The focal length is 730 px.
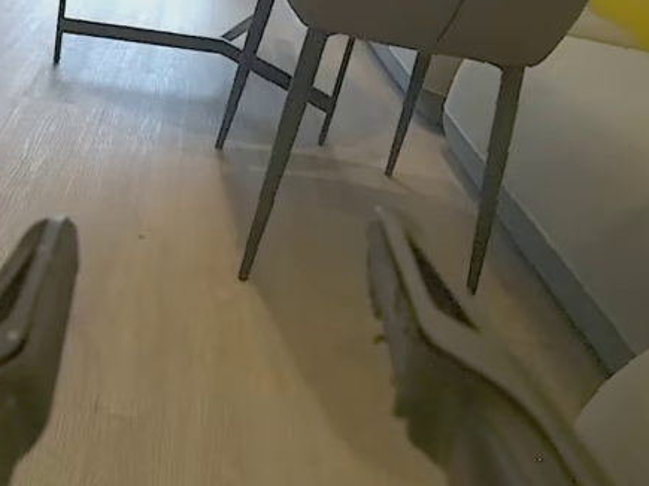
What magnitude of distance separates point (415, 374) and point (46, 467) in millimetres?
790

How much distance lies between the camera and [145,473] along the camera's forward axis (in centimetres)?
80.8

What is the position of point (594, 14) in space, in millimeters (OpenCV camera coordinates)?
(751, -641, 2047)

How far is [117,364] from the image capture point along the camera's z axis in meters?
0.936

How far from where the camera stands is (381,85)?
2.168 m

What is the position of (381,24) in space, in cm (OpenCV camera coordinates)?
(7.9, -30.2, 99.0)

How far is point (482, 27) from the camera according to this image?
3.298 ft

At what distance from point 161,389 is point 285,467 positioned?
178mm

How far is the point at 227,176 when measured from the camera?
4.757 feet

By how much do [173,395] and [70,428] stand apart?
0.132 meters

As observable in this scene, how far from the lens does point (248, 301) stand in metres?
1.115

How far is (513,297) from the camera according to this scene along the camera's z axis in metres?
1.307

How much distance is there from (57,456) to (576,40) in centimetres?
137.8

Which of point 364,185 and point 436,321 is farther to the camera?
point 364,185

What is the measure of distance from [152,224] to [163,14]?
1.329 metres

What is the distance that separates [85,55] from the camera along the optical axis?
1842 mm

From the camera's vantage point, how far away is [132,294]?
3.469 feet

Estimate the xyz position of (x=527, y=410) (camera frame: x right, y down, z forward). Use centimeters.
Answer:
(1.9, 1.5, 7.3)

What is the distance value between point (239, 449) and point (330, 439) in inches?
4.54
